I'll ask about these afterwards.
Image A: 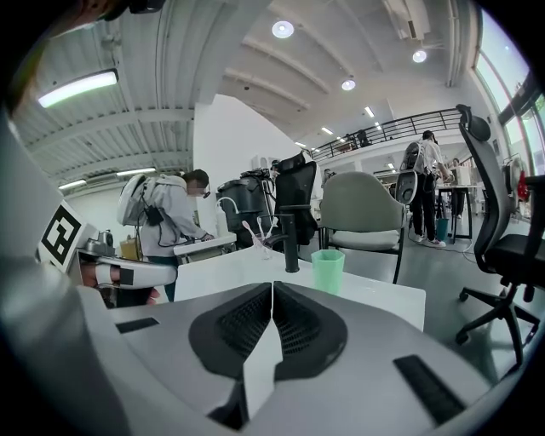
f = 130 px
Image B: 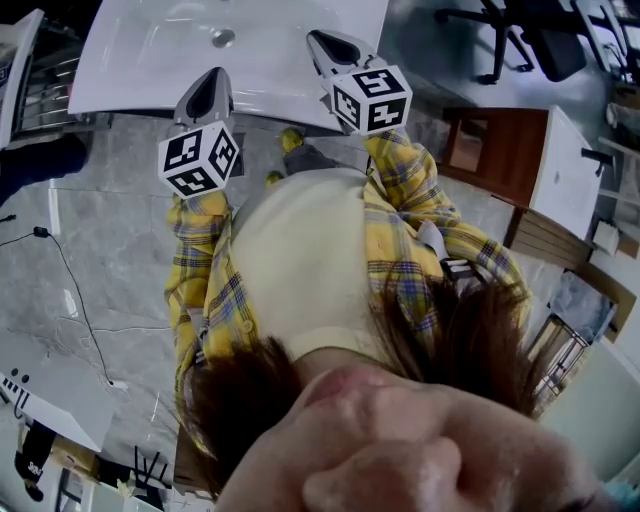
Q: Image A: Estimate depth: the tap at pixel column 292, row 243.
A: About 0.364 metres.
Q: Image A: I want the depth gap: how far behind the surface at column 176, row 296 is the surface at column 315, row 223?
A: About 0.698 metres.
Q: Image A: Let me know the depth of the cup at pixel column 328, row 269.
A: About 0.222 metres.
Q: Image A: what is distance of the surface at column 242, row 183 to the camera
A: About 1.334 metres.
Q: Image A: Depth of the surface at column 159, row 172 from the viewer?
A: About 3.013 metres.
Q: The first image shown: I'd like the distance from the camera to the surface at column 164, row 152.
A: About 2.557 metres.
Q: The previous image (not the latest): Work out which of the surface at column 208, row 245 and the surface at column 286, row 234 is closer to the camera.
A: The surface at column 286, row 234.
